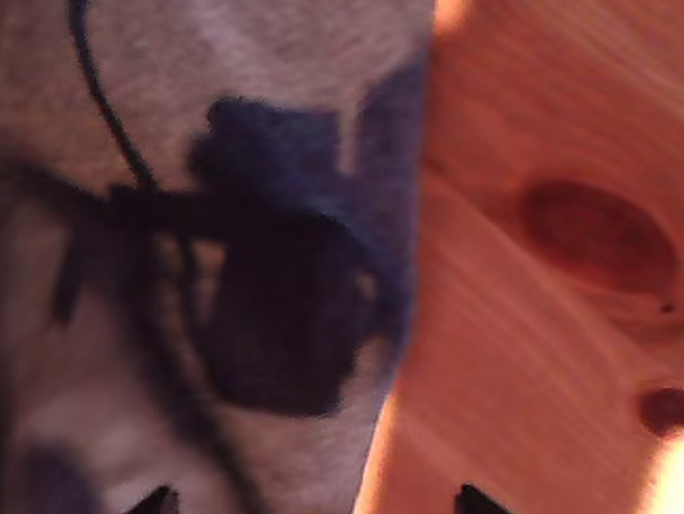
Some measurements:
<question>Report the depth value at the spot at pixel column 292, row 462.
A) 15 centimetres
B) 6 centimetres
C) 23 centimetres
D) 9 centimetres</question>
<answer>C</answer>
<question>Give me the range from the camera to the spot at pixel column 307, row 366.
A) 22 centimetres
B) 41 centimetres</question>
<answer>A</answer>
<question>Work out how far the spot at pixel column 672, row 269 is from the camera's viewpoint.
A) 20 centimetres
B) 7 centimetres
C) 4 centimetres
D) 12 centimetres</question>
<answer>A</answer>
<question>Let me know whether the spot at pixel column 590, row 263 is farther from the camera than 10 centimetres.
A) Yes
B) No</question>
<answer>A</answer>
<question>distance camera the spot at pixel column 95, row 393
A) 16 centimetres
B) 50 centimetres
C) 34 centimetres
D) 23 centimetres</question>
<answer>D</answer>
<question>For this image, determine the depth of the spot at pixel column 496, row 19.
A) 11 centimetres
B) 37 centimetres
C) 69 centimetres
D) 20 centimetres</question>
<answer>D</answer>
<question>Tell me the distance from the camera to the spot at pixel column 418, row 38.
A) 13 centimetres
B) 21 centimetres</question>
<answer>B</answer>
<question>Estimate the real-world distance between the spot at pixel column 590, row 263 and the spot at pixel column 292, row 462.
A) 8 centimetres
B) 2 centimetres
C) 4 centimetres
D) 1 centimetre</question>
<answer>A</answer>
